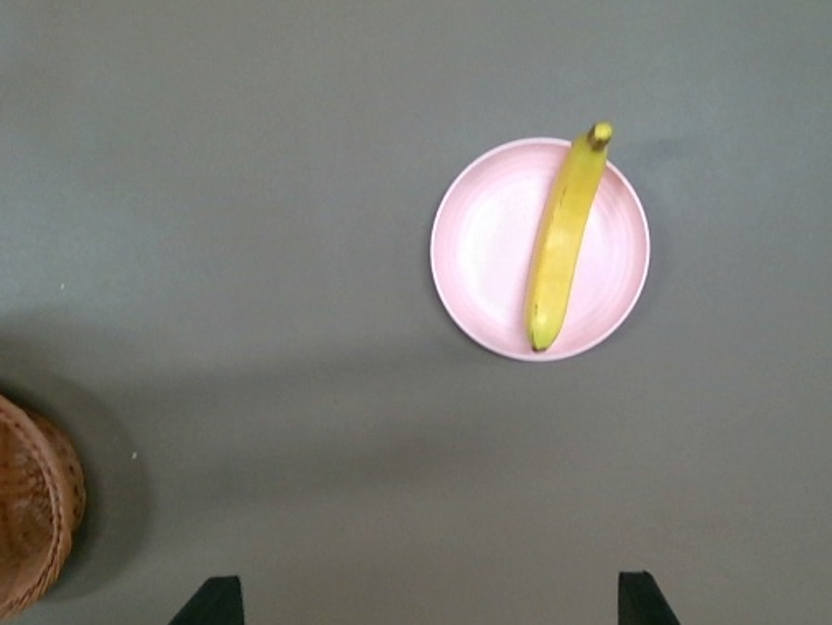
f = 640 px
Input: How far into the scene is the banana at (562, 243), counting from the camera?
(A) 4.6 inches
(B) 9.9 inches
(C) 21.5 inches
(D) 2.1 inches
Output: C
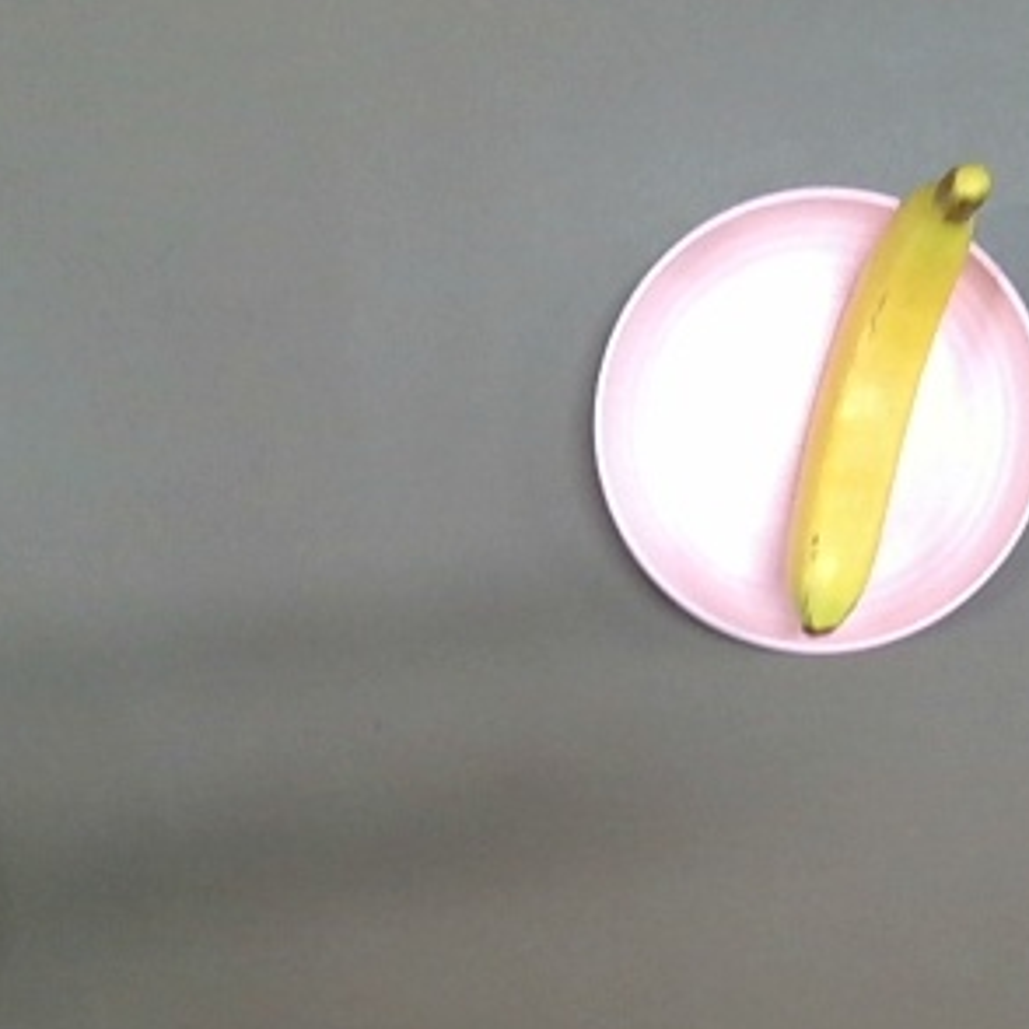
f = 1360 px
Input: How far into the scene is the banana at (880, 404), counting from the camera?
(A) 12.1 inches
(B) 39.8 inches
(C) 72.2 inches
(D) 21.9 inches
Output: D
